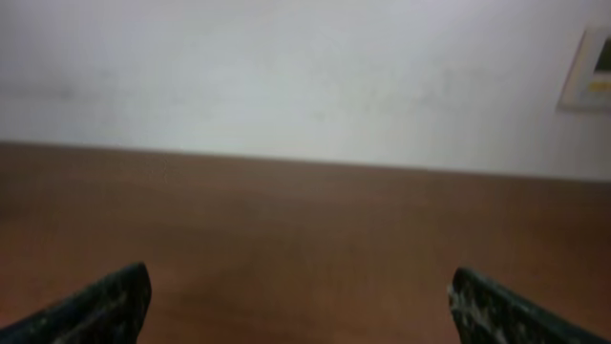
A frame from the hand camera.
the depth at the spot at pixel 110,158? 0.670 meters
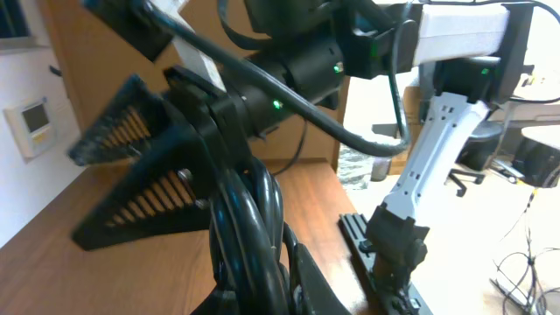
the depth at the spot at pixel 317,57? 0.214 meters
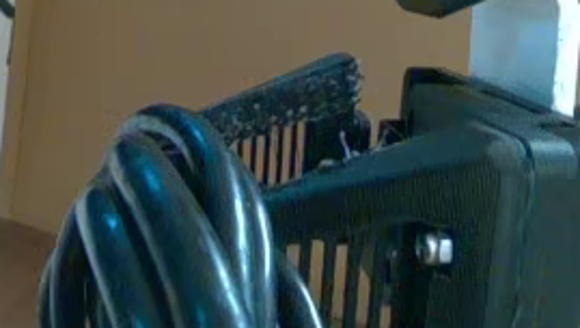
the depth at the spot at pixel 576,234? 0.146 meters
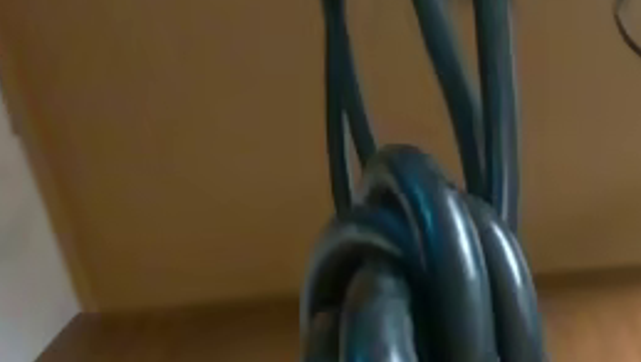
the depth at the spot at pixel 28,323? 0.962 meters
